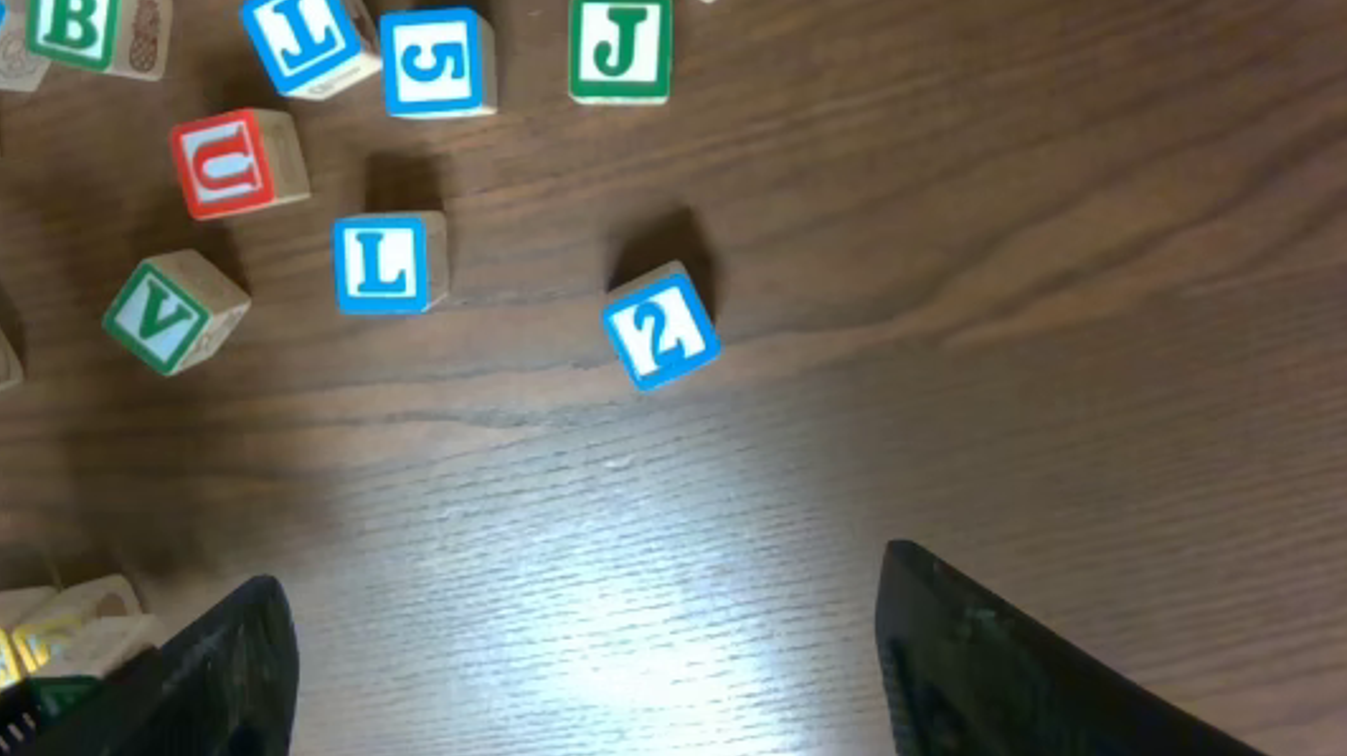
Would the blue block at column 655, row 318 go between two walls 7 cm apart? Yes
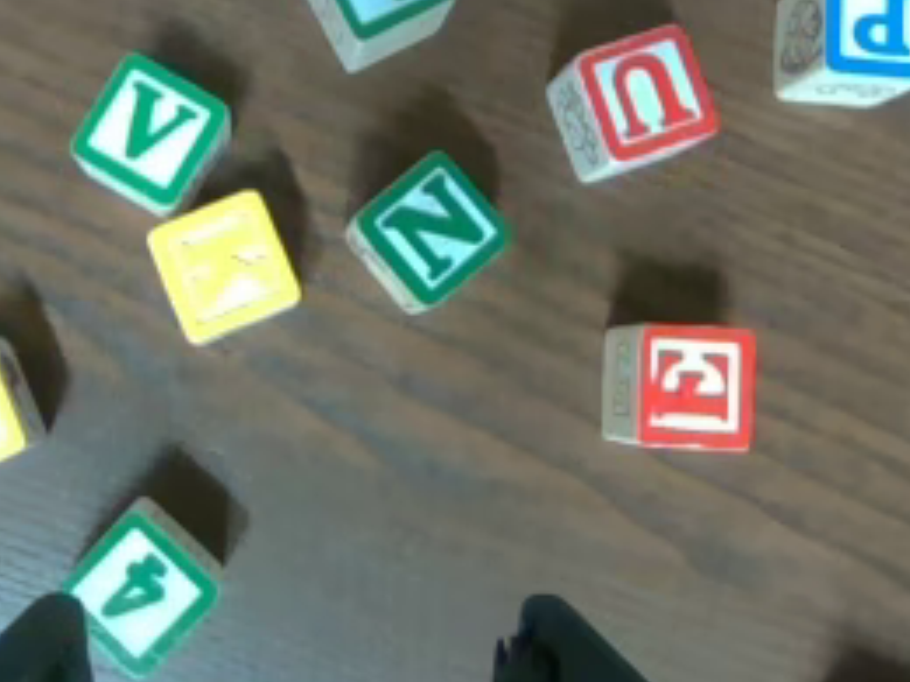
Would the yellow-edged block at column 222, row 257 go between two walls 4.5 cm apart? Yes
